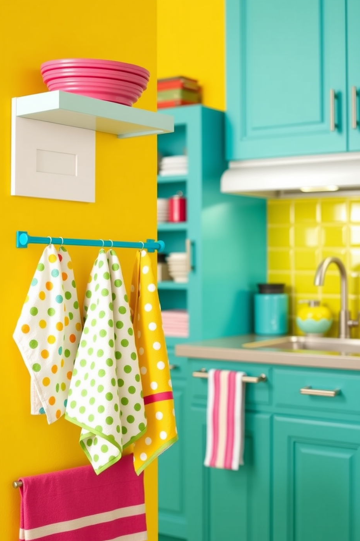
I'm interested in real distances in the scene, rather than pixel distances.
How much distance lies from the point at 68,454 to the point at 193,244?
180 centimetres

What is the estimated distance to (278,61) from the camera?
124 inches

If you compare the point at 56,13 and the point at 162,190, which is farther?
the point at 162,190

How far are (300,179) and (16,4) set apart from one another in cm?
186

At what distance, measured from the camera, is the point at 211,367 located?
120 inches

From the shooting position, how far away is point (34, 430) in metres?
1.46

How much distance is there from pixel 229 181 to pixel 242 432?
41.4 inches

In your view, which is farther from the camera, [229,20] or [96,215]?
[229,20]

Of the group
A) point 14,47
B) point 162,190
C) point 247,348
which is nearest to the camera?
point 14,47

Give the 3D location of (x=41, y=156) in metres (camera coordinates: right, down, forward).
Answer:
(-0.27, -0.22, 1.46)

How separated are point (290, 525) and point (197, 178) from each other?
4.70 feet

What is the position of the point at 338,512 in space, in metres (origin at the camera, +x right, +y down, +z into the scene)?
(0.57, 0.87, 2.73)

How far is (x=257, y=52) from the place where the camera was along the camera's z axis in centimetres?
321

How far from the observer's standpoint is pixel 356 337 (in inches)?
132

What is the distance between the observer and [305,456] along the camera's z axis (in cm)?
281

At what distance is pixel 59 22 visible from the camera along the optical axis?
1513 millimetres

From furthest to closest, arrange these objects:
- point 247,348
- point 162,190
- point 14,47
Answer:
point 162,190
point 247,348
point 14,47

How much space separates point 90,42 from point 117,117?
0.25m

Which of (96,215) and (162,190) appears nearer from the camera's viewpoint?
(96,215)

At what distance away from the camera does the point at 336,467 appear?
2.73 metres

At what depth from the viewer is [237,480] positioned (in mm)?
2964

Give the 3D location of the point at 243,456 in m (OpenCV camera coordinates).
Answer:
(0.25, 0.72, 2.97)

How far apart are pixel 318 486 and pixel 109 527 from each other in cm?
143
